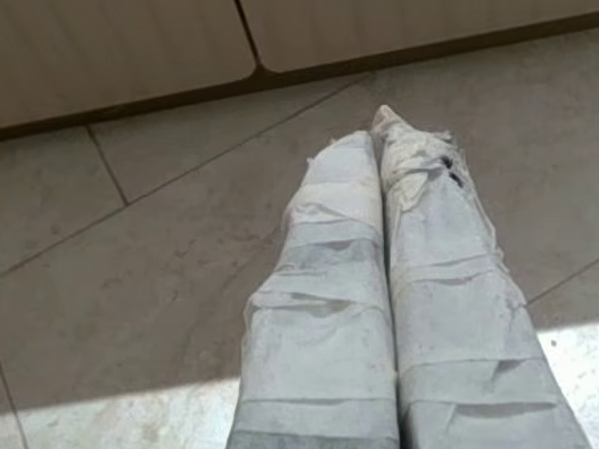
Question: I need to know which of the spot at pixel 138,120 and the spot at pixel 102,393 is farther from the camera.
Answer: The spot at pixel 138,120.

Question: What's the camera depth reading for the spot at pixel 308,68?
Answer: 36.6 inches.

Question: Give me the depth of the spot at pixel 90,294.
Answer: 34.8 inches.

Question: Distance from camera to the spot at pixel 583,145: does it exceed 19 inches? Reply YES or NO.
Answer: YES.

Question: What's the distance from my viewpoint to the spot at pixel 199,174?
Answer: 36.9 inches.

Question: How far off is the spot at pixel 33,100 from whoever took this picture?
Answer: 37.4 inches.

